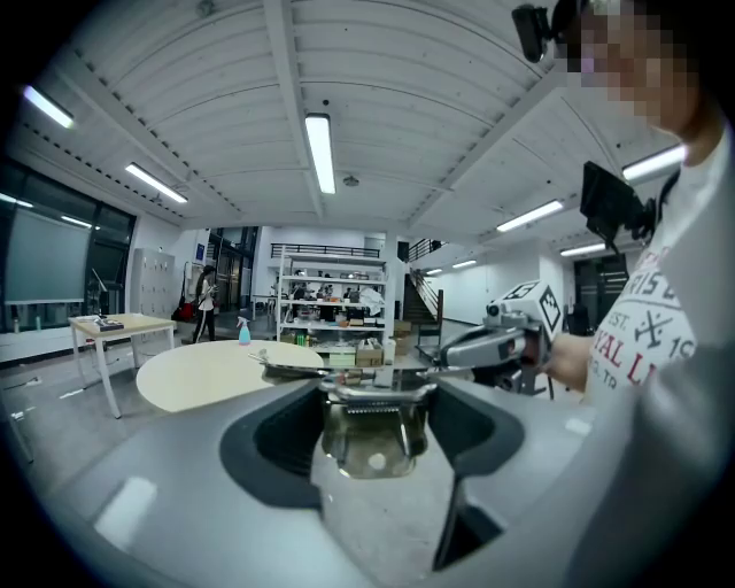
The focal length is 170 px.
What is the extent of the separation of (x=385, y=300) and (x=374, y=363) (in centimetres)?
112.9

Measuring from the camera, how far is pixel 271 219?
301.9 cm

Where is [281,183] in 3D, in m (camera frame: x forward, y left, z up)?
(2.129, 1.271, 1.608)

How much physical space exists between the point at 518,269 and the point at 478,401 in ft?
16.209

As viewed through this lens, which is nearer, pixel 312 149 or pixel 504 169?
pixel 312 149

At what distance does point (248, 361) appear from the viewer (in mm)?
773

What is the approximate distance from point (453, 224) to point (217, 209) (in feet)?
15.361

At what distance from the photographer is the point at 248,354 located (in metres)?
0.833

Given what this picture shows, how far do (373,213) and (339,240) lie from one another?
109.30 inches

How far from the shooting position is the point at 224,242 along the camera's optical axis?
436.9 centimetres

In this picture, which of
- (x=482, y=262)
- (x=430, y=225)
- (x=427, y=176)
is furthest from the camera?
(x=482, y=262)

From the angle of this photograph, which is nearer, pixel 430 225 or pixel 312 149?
pixel 312 149

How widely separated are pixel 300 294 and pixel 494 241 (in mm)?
4362

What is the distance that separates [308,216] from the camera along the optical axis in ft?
10.335

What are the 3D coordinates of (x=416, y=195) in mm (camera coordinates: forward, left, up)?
(2471, -740, 1534)

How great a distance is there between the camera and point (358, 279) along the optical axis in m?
2.839

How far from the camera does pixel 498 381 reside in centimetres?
20.6

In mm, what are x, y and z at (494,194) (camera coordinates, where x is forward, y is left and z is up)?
(2057, -1869, 1475)

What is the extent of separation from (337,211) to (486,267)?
166.49 inches

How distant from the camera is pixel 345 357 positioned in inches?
100.61

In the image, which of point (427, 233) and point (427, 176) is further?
point (427, 233)

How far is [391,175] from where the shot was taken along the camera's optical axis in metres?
1.978

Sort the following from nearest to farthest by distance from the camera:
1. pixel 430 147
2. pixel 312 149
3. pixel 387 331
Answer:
pixel 312 149 → pixel 430 147 → pixel 387 331
